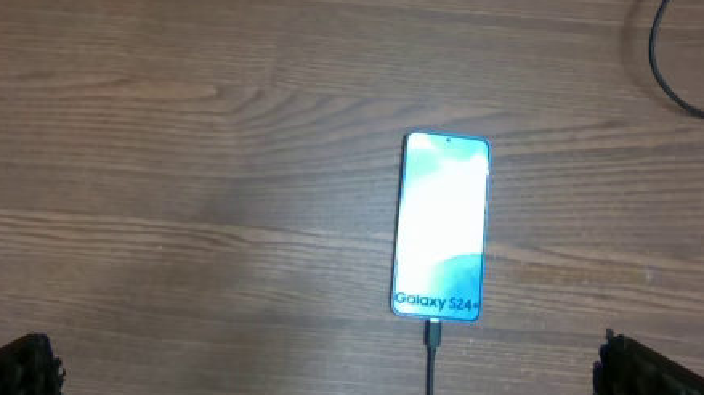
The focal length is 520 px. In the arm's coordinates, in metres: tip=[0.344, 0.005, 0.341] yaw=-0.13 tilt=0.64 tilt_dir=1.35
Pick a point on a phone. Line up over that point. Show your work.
Phone: pixel (446, 159)
Spot straight below the gripper: (285, 296)
Offset right in the picture ≈ 0.136 m
Offset up in the picture ≈ 0.119 m
Picture right, in the arm's axes = (cos(yaw), sin(yaw)) = (cos(-0.13), sin(-0.13)) = (0.992, -0.130)
Picture up, in the arm's axes = (-sin(yaw), cos(yaw)) = (0.130, 0.992)
Move = offset right · picture right + offset up · picture up = 0.136 · (0.992, -0.130) + 0.119 · (0.130, 0.992) = (0.150, 0.100) m
New position = tip + move = (0.344, 0.005) + (0.150, 0.100) = (0.494, 0.105) m
Distance to move = √(0.150² + 0.100²) = 0.180 m
Lined up to begin with (within 0.02 m)? 0.180 ≥ 0.02, so no
